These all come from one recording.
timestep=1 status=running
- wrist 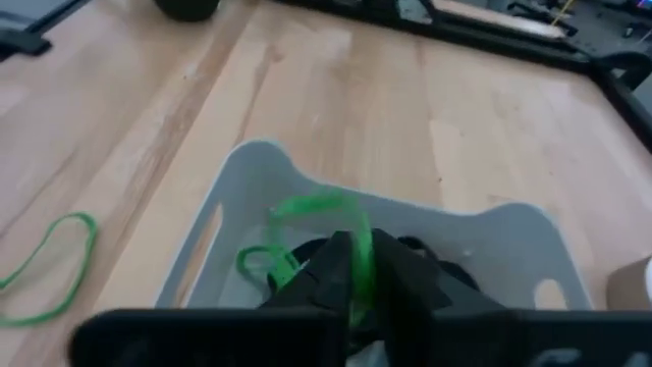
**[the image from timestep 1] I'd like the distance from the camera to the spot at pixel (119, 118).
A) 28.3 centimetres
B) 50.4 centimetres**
A

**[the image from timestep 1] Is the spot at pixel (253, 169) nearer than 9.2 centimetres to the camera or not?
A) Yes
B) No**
B

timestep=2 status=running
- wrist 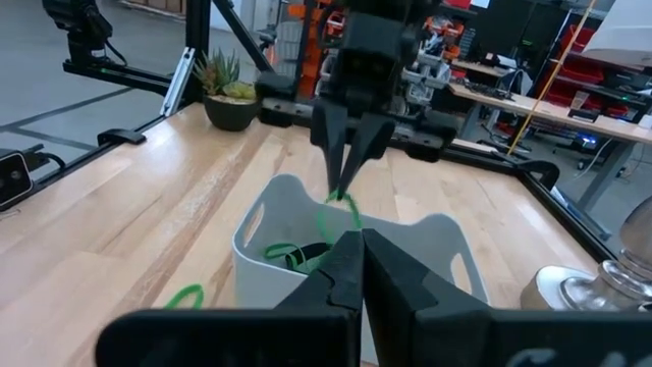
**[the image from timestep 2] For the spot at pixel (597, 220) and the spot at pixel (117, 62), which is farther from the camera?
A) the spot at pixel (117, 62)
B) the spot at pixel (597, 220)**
B

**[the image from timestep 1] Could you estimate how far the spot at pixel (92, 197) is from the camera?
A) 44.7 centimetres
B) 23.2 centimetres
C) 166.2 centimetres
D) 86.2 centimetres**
B

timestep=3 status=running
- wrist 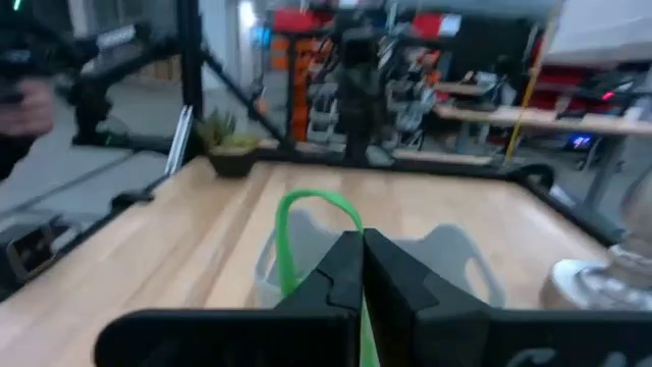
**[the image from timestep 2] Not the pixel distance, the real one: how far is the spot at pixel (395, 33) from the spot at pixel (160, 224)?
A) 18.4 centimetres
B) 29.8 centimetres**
B

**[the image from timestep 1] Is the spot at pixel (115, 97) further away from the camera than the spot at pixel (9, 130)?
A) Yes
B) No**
A

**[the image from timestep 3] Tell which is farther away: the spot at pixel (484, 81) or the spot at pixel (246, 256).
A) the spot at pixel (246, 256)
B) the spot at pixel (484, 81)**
B

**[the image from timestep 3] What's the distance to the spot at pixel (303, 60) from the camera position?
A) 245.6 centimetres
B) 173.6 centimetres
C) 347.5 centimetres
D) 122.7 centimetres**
A

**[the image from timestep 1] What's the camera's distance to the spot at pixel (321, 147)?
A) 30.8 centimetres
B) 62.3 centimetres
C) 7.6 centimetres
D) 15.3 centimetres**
A

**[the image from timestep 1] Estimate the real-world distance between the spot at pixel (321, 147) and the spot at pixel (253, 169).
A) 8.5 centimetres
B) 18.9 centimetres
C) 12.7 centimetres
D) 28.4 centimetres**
C

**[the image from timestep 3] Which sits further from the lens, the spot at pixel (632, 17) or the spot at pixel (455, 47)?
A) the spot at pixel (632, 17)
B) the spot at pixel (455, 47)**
B

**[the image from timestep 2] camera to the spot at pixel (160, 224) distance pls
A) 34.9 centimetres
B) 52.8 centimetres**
A

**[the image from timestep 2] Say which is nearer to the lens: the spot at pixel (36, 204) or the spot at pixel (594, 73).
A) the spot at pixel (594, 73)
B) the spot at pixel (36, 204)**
B

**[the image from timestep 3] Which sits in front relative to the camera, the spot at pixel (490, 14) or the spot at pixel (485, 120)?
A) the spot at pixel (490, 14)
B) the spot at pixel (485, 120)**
B

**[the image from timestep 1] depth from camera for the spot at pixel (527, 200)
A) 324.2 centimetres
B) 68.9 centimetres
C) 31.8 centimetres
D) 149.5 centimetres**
C

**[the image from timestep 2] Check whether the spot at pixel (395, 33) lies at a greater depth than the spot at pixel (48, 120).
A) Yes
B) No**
B

